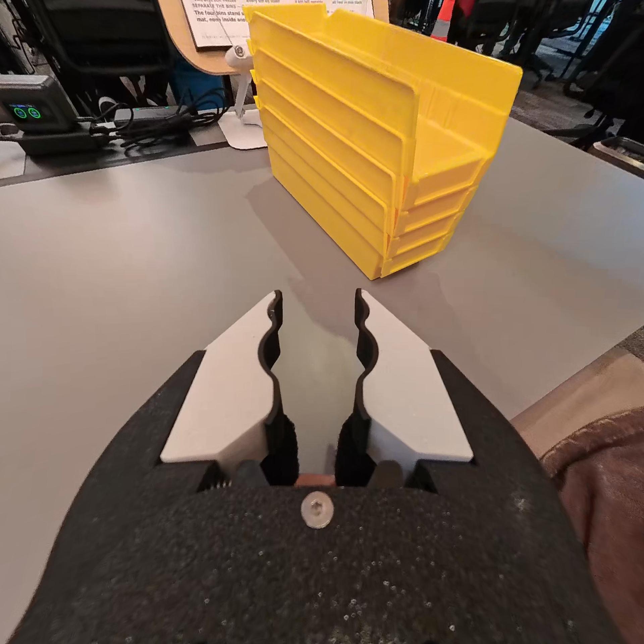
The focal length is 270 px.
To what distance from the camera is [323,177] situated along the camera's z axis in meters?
0.294

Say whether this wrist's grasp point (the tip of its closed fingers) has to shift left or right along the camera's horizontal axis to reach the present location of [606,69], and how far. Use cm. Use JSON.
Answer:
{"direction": "right", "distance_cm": 146.2}

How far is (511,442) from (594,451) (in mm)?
294

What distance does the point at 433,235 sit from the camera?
0.281m

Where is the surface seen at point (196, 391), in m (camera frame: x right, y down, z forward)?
(-0.036, 0.020, 0.078)

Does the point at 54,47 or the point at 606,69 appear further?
the point at 606,69

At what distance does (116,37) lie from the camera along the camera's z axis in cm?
123.1

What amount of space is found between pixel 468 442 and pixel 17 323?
38.7 centimetres

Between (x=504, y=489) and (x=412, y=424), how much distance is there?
0.022m

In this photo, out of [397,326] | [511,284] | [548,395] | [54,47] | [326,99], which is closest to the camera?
[397,326]

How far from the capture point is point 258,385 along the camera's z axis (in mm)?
80

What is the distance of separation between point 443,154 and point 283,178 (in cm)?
22.9

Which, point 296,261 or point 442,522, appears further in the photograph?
point 296,261

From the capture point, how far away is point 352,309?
0.960 feet

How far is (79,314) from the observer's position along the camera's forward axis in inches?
10.72

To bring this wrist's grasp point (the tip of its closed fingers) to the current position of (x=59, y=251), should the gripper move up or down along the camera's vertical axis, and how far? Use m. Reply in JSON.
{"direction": "up", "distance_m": 0.070}

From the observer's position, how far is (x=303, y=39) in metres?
0.230

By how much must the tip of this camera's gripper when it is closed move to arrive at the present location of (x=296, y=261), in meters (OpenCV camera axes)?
(-0.031, -0.060, 0.178)

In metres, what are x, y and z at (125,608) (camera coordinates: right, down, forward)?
(-0.028, 0.041, 0.039)

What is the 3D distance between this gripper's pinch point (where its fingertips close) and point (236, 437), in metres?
0.099

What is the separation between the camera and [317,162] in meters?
0.293

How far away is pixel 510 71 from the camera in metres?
0.201

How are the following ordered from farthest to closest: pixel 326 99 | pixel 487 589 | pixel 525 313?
pixel 525 313 > pixel 326 99 > pixel 487 589

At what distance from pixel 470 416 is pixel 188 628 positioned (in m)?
0.070

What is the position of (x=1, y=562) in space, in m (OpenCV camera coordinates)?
(-0.199, 0.149, 0.168)

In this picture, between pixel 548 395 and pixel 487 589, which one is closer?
pixel 487 589

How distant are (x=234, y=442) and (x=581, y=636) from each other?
0.065 m
